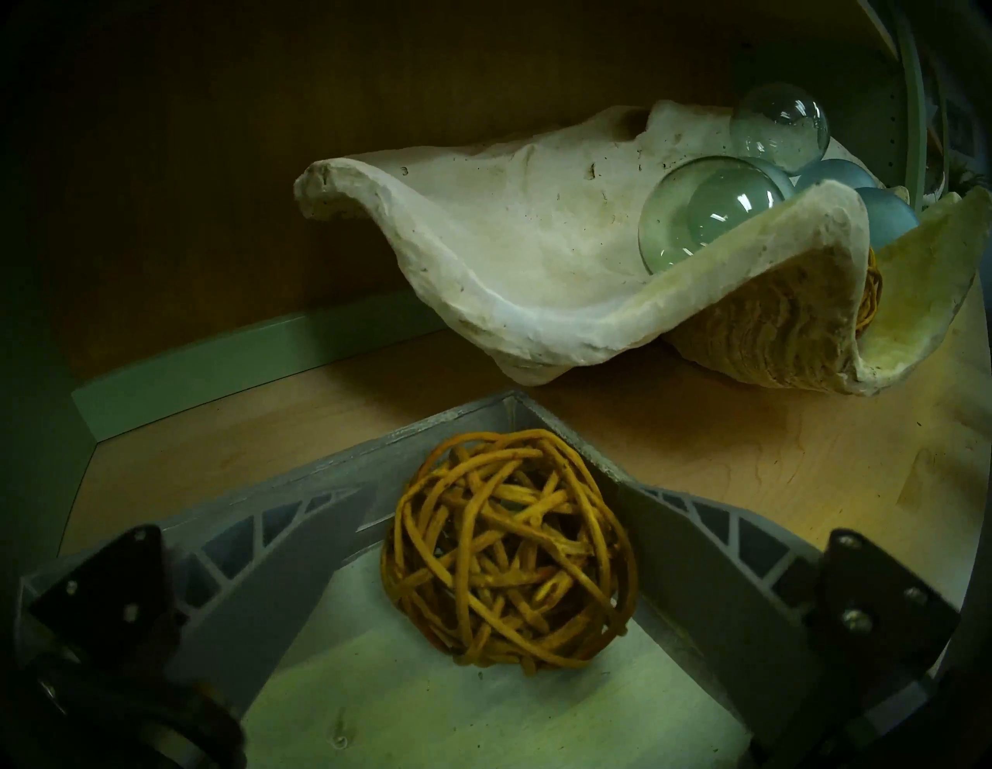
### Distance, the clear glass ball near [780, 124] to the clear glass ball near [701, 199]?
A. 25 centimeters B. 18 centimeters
B. 18 centimeters

